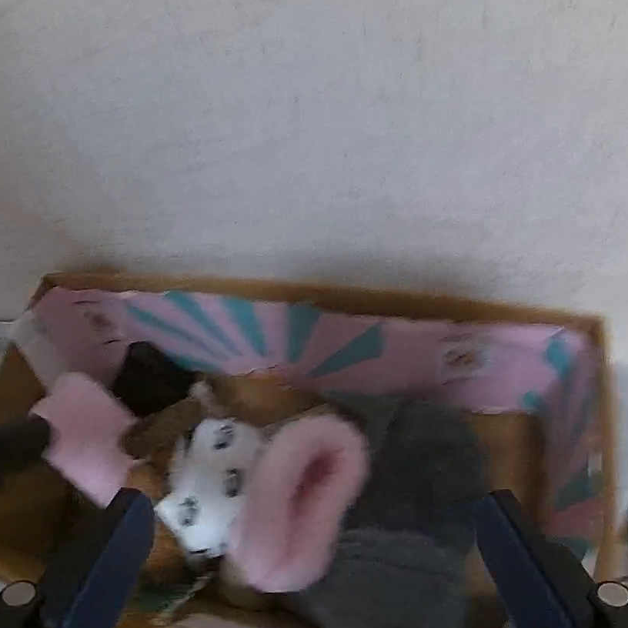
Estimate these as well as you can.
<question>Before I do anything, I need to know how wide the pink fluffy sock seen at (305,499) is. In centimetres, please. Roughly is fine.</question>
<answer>5 cm.</answer>
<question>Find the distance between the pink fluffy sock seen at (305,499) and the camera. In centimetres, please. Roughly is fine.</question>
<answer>20 cm.</answer>
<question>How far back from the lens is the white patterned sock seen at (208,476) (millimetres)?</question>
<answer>216 mm.</answer>
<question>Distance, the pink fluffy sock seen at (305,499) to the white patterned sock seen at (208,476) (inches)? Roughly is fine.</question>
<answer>2 in.</answer>
